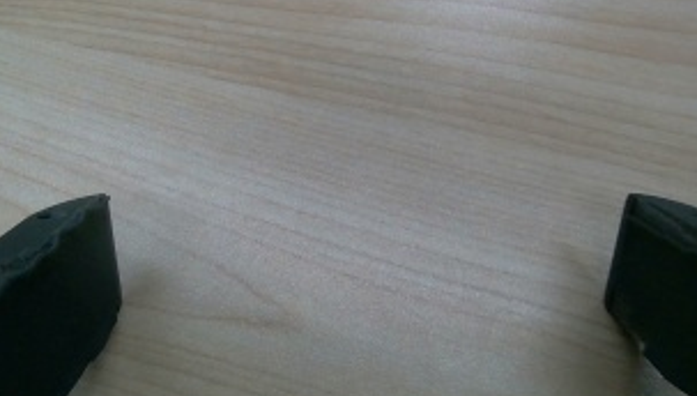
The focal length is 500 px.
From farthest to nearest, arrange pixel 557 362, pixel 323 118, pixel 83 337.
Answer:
1. pixel 323 118
2. pixel 557 362
3. pixel 83 337

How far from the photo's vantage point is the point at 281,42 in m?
0.125

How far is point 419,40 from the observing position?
12.7 centimetres

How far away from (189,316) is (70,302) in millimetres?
29

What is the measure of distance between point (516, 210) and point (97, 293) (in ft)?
0.271

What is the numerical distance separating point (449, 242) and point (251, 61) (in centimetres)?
6.5

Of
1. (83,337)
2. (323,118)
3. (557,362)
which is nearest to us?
(83,337)

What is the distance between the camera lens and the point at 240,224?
0.344ft

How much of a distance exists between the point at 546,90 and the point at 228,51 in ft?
0.256

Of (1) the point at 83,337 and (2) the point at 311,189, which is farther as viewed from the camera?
(2) the point at 311,189

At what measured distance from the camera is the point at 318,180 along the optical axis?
0.109 metres

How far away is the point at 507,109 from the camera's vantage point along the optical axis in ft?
0.390

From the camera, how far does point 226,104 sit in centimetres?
11.7

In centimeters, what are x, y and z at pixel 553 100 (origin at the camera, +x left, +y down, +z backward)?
(-4.8, -2.3, -12.1)

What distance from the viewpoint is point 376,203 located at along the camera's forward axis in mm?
108

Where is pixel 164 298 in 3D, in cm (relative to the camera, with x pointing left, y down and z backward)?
(3.7, 2.0, -9.8)

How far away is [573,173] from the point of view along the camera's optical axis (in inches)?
4.43

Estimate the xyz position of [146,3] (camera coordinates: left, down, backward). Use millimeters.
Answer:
(54, -52, -129)

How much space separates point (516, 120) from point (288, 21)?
62 mm

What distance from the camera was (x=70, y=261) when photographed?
7.0 cm

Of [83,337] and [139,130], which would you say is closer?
[83,337]

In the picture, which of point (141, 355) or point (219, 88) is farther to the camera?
point (219, 88)
